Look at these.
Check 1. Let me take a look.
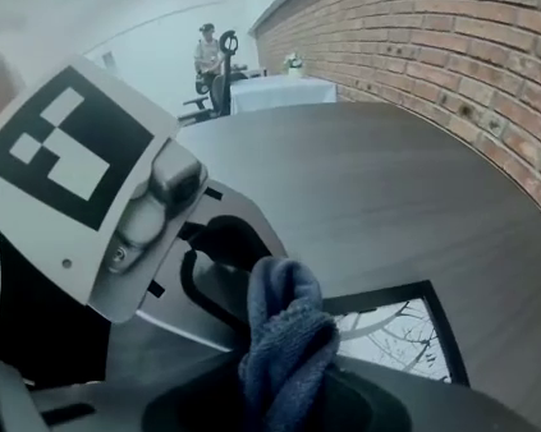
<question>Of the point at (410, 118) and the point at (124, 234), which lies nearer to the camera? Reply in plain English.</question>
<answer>Of the point at (410, 118) and the point at (124, 234), the lower depth value goes to the point at (124, 234).</answer>
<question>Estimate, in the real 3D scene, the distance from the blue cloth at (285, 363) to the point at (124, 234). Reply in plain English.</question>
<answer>Going straight from the blue cloth at (285, 363) to the point at (124, 234) covers 0.094 metres.</answer>
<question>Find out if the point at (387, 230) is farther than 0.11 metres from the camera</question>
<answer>Yes</answer>
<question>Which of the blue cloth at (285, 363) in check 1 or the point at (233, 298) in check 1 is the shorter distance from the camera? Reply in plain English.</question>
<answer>Between the blue cloth at (285, 363) in check 1 and the point at (233, 298) in check 1, the one more in the foreground is the blue cloth at (285, 363) in check 1.</answer>
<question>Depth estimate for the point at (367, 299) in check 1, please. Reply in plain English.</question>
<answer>The image puts the point at (367, 299) in check 1 at a depth of 0.150 metres.</answer>
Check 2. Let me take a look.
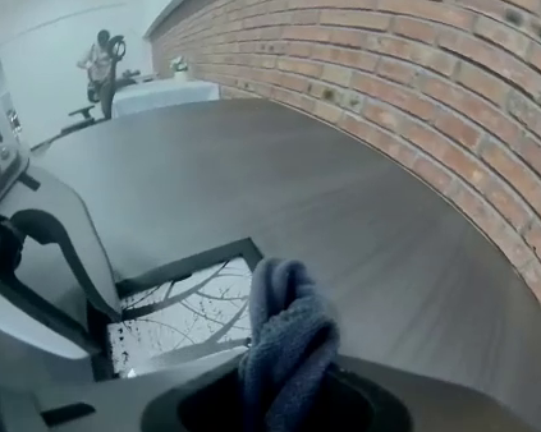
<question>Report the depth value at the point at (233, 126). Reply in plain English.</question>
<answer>The estimated depth of the point at (233, 126) from the camera is 0.465 metres.</answer>
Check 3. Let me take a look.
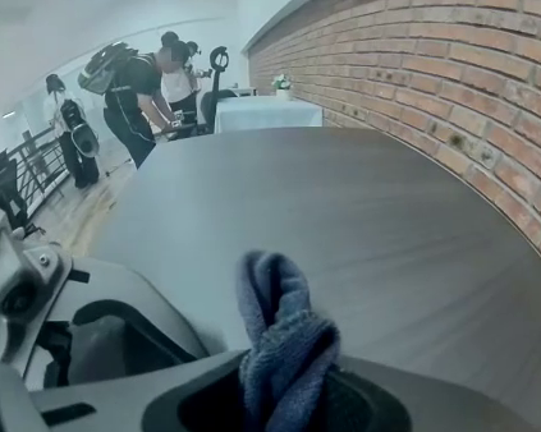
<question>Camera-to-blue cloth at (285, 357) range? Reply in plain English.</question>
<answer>The camera sees the blue cloth at (285, 357) at a depth of 0.063 metres.</answer>
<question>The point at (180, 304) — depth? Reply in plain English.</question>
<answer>The range from the camera to the point at (180, 304) is 0.161 metres.</answer>
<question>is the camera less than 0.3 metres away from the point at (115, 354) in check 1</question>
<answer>Yes</answer>
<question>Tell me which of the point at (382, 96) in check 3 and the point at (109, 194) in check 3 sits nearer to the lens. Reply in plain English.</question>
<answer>Of the point at (382, 96) in check 3 and the point at (109, 194) in check 3, the shallower in depth is the point at (382, 96) in check 3.</answer>
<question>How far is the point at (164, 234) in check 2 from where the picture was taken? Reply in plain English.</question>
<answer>The point at (164, 234) in check 2 appears at a camera distance of 0.192 metres.</answer>
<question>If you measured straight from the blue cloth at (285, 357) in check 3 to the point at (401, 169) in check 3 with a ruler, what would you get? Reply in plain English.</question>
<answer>The direct distance between the blue cloth at (285, 357) in check 3 and the point at (401, 169) in check 3 works out to 0.481 metres.</answer>
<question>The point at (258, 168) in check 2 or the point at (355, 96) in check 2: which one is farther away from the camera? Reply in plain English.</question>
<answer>Of the point at (258, 168) in check 2 and the point at (355, 96) in check 2, the one sitting further away is the point at (355, 96) in check 2.</answer>
